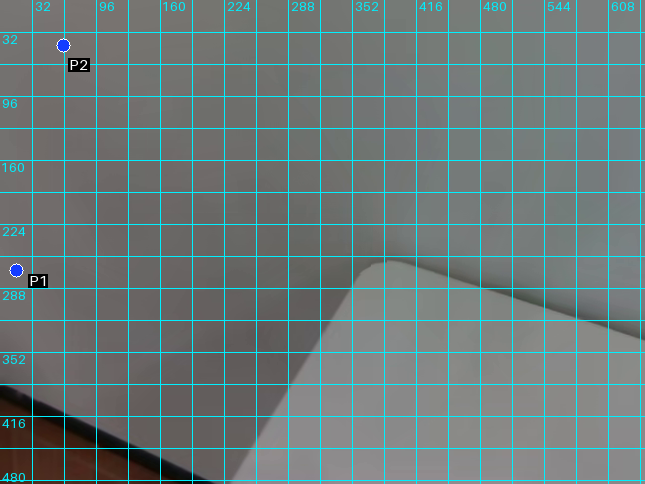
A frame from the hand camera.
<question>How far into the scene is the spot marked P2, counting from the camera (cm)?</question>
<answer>About 47.0 centimeters</answer>
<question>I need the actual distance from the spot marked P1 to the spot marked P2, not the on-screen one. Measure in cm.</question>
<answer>About 41.5 centimeters</answer>
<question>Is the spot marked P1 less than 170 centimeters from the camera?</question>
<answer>Yes</answer>
